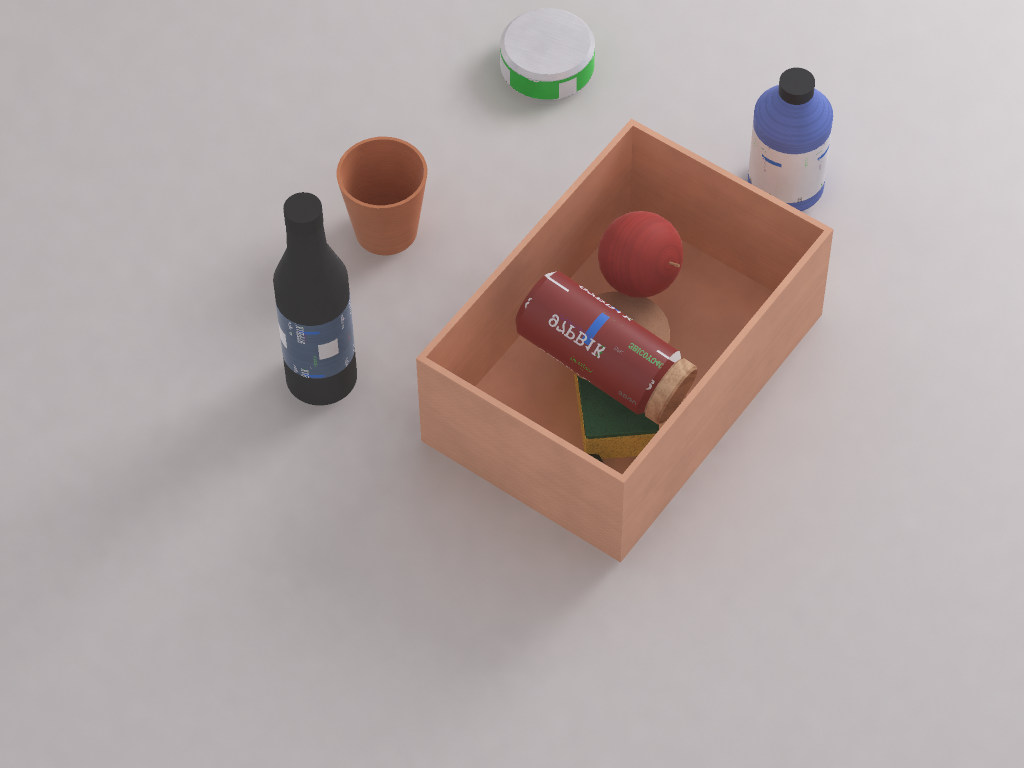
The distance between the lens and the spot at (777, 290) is 7.7 ft.
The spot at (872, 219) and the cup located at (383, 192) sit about 1.4 ft from each other.
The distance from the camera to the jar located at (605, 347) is 7.6 ft.
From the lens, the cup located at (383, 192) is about 8.3 ft away.
